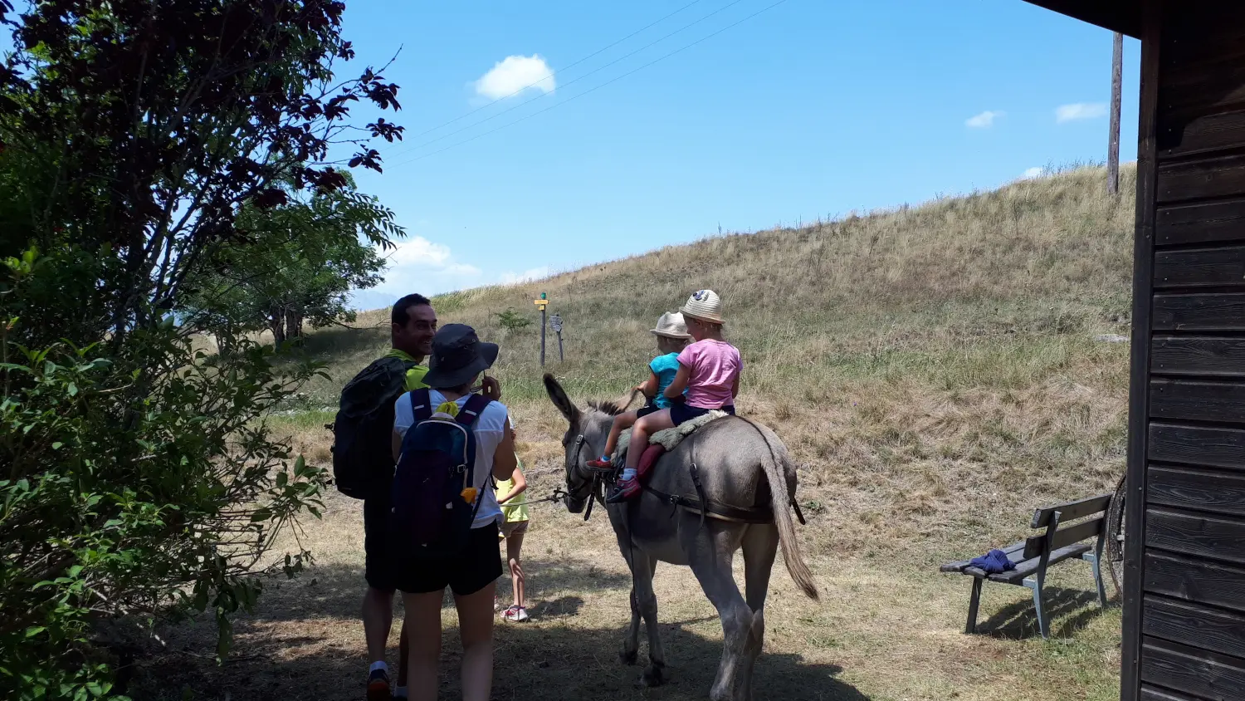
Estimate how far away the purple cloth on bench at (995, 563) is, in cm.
647.3
